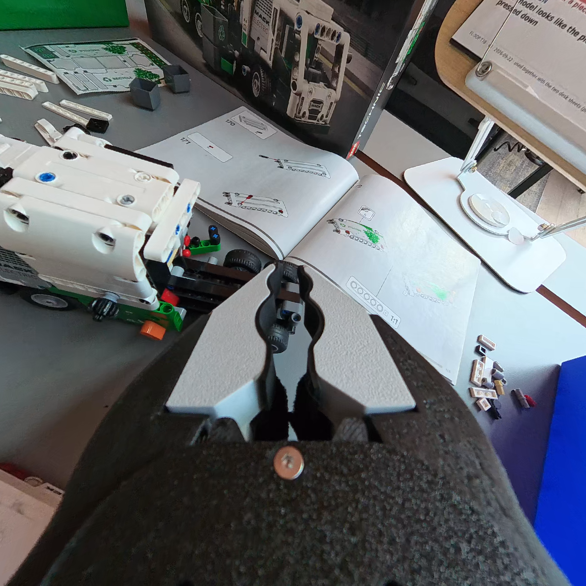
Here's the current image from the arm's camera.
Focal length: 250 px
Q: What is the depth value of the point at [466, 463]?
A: 2.1in
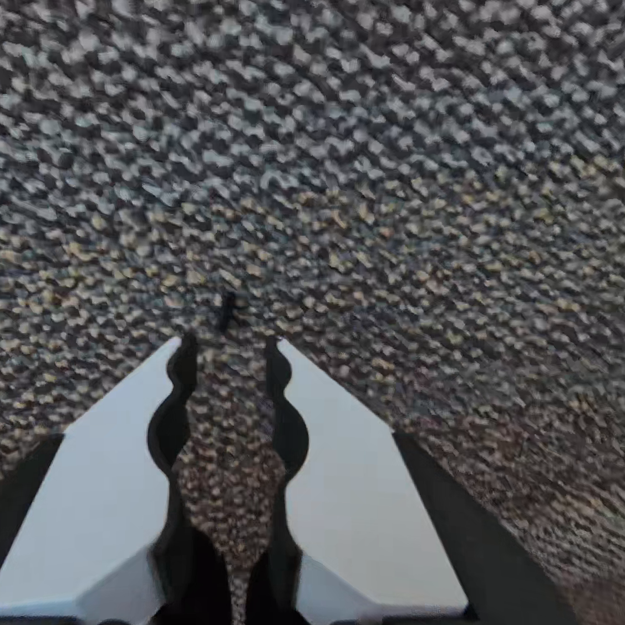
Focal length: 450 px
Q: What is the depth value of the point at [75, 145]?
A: 5.5in
